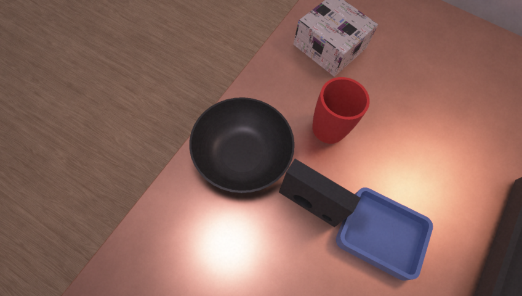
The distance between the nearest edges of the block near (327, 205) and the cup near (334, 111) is 0.08 metres.
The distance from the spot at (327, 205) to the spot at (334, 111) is 0.18 metres.
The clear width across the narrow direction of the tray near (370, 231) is 0.08 metres.
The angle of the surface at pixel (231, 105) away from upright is 26°.
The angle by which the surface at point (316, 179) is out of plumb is 90°.
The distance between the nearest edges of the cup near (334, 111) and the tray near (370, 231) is 0.08 metres.
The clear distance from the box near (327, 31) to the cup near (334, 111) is 0.07 metres.
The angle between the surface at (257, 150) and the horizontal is 0°.
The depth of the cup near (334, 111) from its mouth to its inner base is 0.08 metres.
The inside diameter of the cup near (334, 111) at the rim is 0.06 metres.
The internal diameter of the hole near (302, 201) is 0.03 metres.
